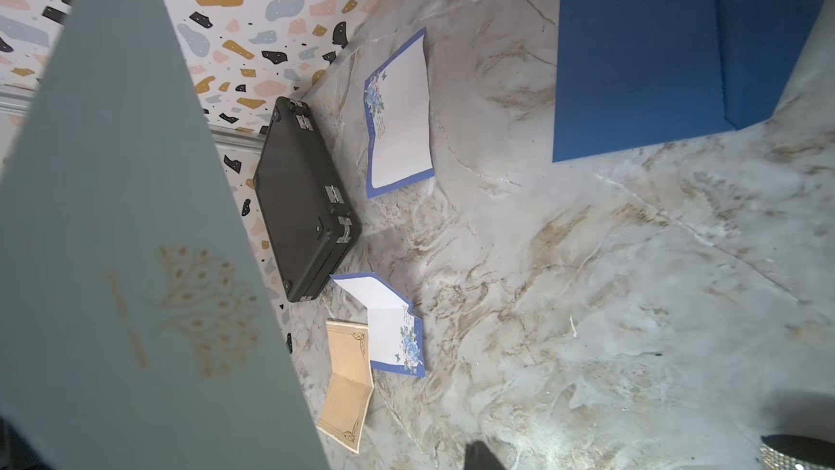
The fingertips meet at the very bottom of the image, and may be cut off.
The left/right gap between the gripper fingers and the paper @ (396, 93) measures 15 mm to the right.
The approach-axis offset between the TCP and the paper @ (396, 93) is 425 mm.
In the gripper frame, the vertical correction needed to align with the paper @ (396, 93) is 95 mm up.
